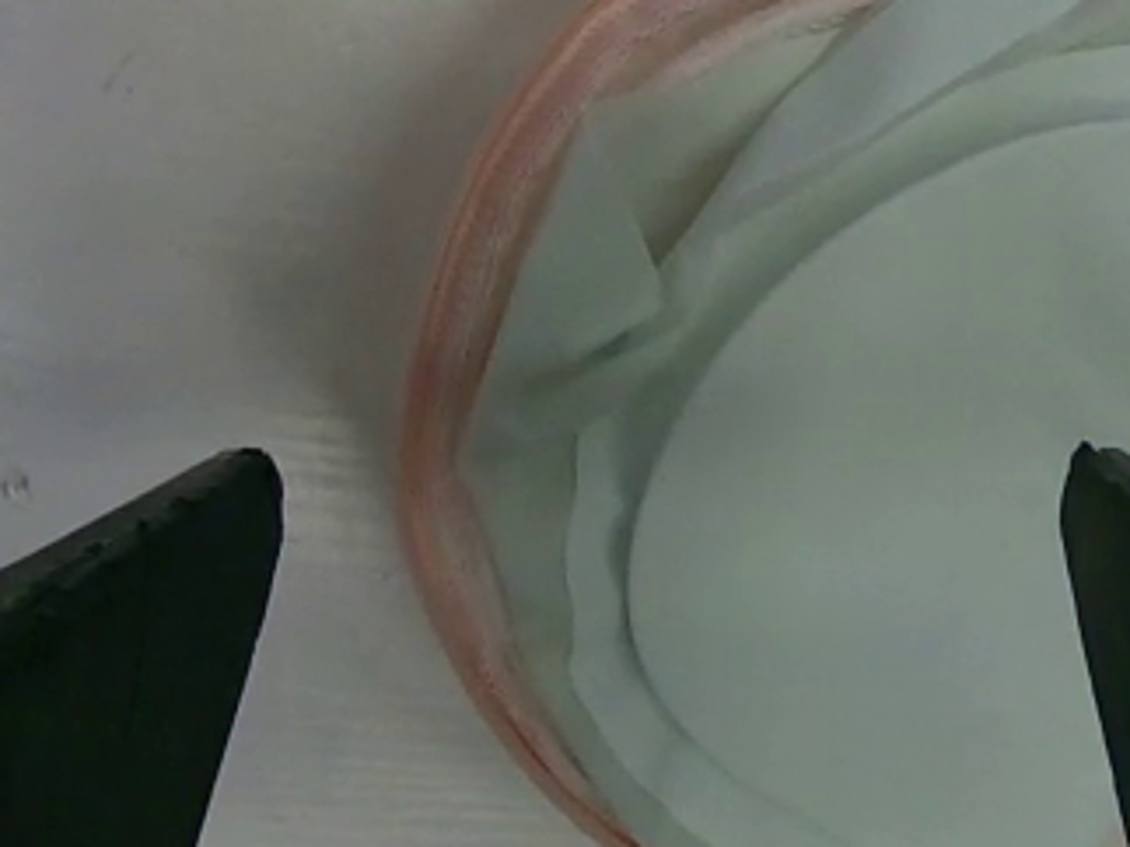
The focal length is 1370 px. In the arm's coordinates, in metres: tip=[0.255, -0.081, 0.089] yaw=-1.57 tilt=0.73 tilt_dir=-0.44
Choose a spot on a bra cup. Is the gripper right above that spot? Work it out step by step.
Bra cup: at (1023, 411)
Spot straight below the gripper: (582, 362)
Gap right in the picture ~ 0.071 m
Gap up in the picture ~ -0.014 m
Picture right, in the arm's axes = (cos(yaw), sin(yaw)) = (cos(-1.57), sin(-1.57)) = (0.001, -1.000)
Picture up, in the arm's axes = (-sin(yaw), cos(yaw)) = (1.000, 0.001)
Move = gap right * picture right + gap up * picture up = 0.071 * (0.001, -1.000) + (-0.014) * (1.000, 0.001) = (-0.014, -0.071) m
Goal = tip + move = (0.255, -0.081) + (-0.014, -0.071) = (0.241, -0.152) m
Distance to move = sqrt((-0.014)**2 + (-0.071)**2) = 0.072 m
Lined up (within 0.02 m)? 0.072 >= 0.02, so no
